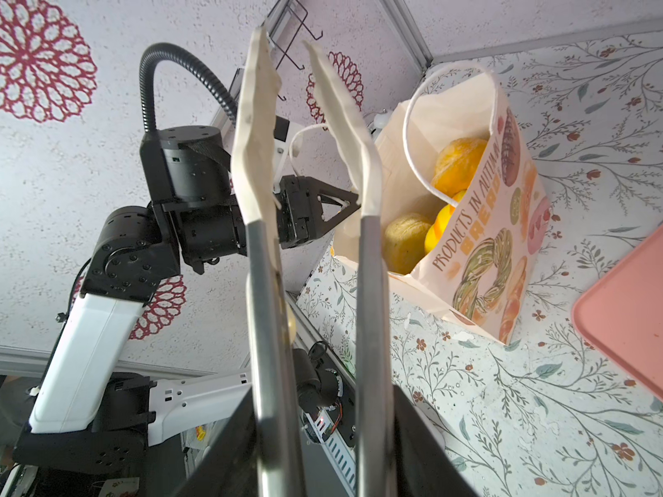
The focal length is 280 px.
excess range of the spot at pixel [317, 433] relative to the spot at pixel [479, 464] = 0.190 m.
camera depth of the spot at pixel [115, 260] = 0.238 m.
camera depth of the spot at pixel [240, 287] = 0.745 m.
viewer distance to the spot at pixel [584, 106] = 0.449 m.
